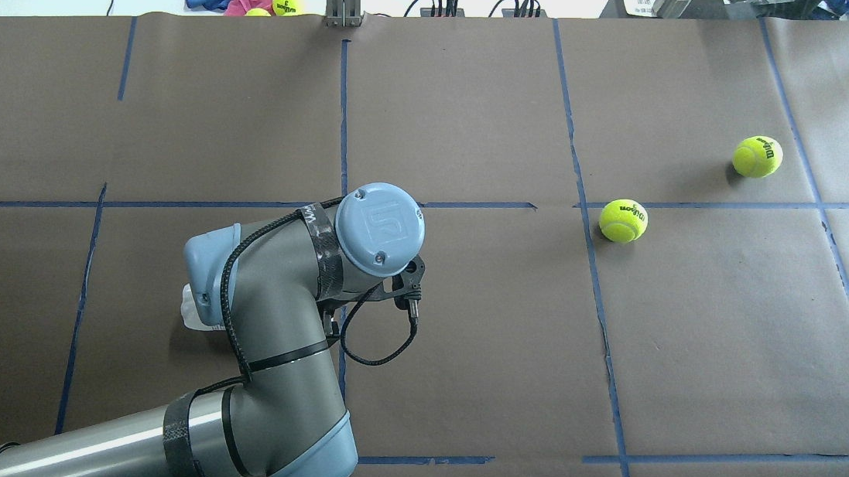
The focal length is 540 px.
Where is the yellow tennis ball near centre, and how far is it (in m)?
(624, 221), 0.825 m
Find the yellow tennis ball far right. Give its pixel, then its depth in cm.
(754, 155), 87.6 cm
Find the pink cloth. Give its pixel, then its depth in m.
(241, 2), 1.160 m
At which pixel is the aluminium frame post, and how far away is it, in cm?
(343, 8), 99.0 cm
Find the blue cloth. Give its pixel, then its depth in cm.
(217, 0), 117.3 cm
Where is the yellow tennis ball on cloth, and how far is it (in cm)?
(284, 3), 111.8 cm
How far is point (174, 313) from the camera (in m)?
0.821
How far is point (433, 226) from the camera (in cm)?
88.8
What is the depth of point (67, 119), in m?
0.950
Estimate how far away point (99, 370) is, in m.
0.795
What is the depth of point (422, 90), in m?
0.981
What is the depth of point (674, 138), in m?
0.944
